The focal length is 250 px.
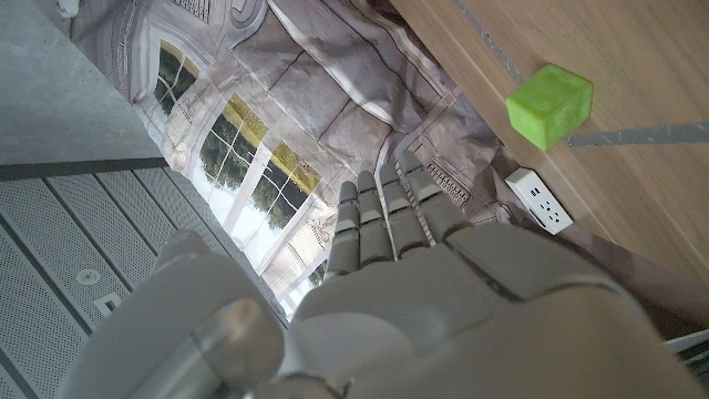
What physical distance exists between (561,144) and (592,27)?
20.7cm

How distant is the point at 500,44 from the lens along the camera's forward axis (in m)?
0.334

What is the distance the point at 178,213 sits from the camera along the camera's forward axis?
1.600m

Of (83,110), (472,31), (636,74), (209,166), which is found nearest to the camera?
(636,74)

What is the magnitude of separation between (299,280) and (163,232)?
3.693 feet

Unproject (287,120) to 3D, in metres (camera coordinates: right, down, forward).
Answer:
(-0.169, -0.215, 0.674)

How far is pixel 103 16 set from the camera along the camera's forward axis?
0.830m

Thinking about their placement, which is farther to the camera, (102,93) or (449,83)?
(102,93)

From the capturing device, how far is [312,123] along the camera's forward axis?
0.689 metres

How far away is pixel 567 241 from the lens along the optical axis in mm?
588

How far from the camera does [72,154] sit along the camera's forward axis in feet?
4.201

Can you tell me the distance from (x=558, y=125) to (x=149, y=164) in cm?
210.6

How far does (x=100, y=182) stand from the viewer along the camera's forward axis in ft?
4.447

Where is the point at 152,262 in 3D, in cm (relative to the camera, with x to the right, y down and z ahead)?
(-105.9, 27.8, 132.5)

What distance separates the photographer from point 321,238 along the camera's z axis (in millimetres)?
767

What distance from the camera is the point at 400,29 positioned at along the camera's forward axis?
62.9cm

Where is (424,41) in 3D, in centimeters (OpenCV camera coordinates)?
(18.0, -35.9, 58.6)

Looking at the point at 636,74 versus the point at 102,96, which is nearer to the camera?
the point at 636,74

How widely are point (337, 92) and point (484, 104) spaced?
14.23 inches

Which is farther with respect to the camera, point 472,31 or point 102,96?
point 102,96

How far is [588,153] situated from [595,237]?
1.129 ft

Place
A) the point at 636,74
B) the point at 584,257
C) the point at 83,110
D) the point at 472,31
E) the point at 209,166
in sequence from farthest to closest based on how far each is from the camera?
the point at 83,110, the point at 209,166, the point at 584,257, the point at 472,31, the point at 636,74

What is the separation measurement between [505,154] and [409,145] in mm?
232
